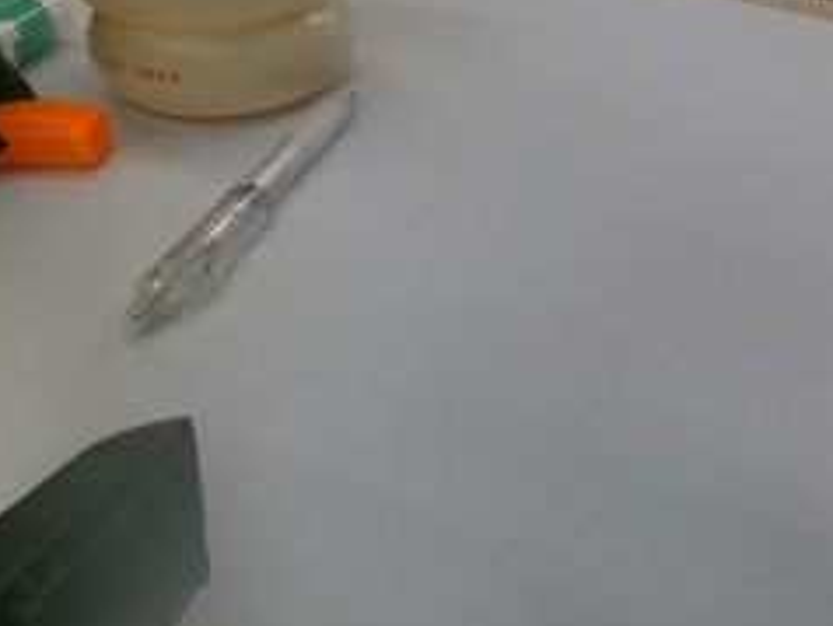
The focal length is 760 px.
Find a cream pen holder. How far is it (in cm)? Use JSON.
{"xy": [211, 47], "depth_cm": 26.2}
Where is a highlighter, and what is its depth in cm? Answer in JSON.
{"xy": [57, 131], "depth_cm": 25.2}
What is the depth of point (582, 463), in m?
0.166
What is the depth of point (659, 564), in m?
0.148
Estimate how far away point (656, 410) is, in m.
0.177
